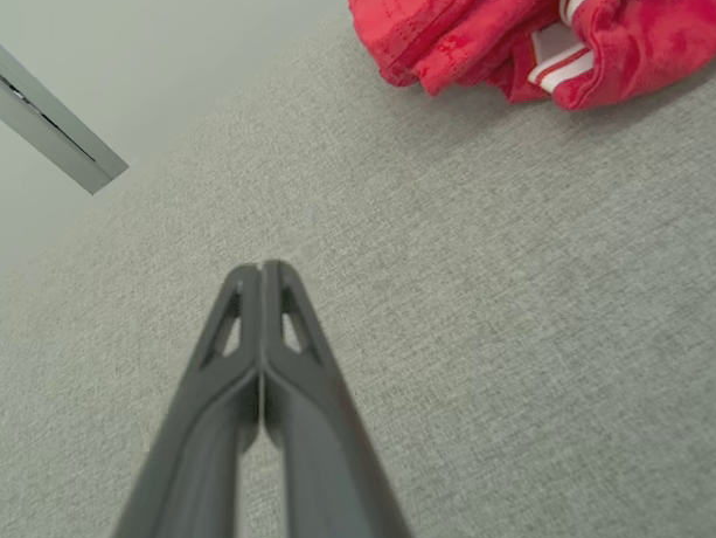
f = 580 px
Not the pixel distance, the real one: how far is the spot at x=96, y=353 from the spot at x=245, y=294?
[A] 22.5 centimeters
[B] 45.5 centimeters
[C] 92.3 centimeters
[D] 11.1 centimeters
Answer:
A
Which sits further from the lens, the spot at x=650, y=282 or the spot at x=639, y=481?
[A] the spot at x=650, y=282
[B] the spot at x=639, y=481
Answer:
A
If I'm looking through this camera, how far away is the spot at x=96, y=353?
[A] 28.3 centimeters
[B] 14.6 centimeters
[C] 7.5 centimeters
Answer:
A
